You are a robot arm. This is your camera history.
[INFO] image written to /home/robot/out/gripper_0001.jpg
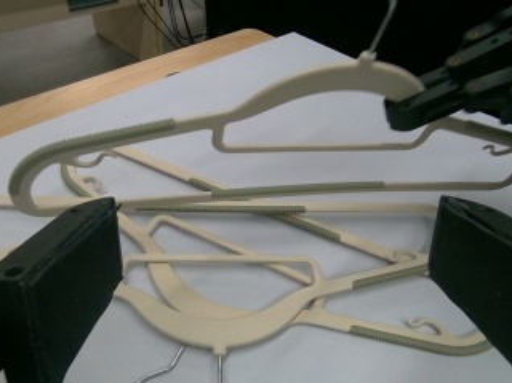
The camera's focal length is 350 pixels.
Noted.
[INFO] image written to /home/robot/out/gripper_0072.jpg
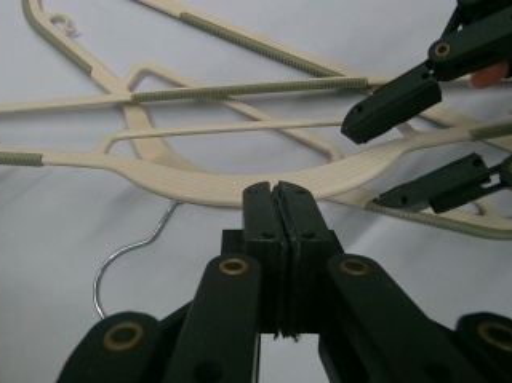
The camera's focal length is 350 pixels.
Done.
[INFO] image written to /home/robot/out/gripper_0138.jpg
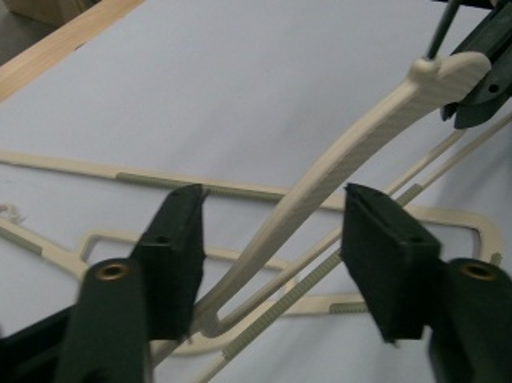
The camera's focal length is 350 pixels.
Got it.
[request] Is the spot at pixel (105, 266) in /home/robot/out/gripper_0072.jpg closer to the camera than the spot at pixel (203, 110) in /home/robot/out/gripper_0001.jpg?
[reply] yep
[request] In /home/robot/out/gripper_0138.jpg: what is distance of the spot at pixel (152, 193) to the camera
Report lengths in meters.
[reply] around 0.270 m
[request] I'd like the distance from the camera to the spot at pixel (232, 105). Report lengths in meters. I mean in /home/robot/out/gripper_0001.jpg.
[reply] around 0.436 m
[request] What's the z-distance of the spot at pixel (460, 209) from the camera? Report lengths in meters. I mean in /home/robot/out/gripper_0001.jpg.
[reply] around 0.087 m
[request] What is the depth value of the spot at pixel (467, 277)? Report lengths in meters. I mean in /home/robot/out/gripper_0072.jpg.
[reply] around 0.191 m
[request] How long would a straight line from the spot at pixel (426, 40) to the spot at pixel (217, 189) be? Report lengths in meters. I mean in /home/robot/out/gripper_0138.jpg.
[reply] around 0.295 m
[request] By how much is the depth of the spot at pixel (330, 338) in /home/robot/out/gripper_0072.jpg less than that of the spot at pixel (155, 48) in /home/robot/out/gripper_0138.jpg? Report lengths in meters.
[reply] 0.315 m
